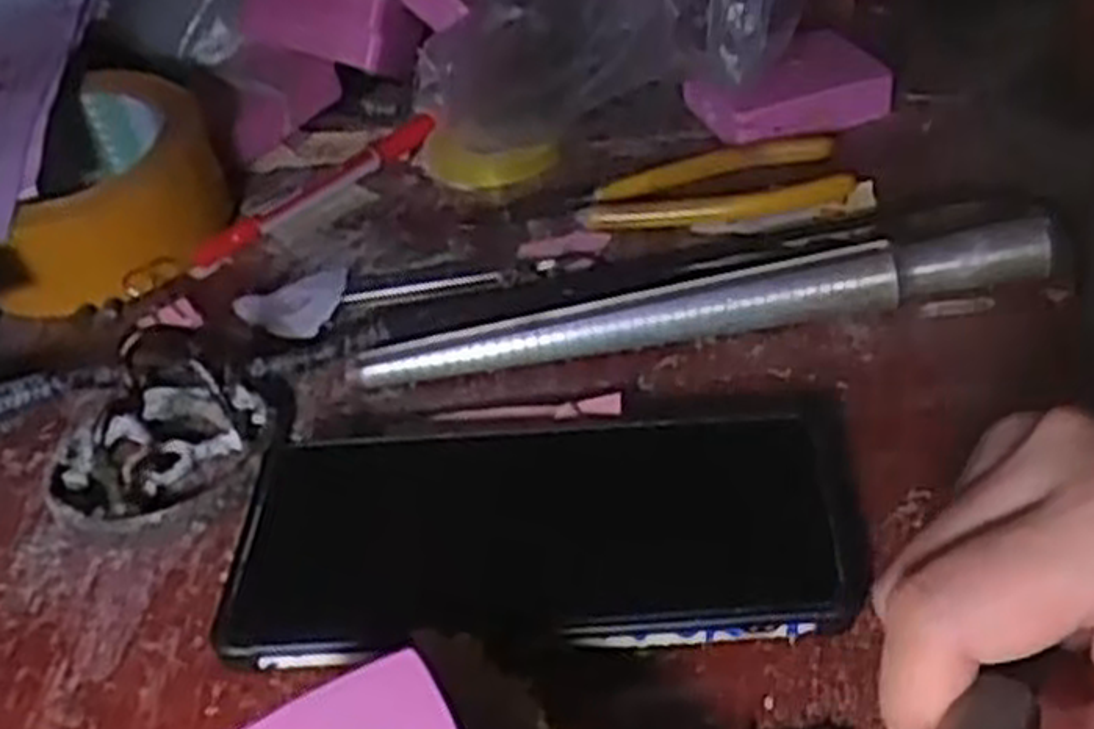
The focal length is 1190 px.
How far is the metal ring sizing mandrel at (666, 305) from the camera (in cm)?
40.8
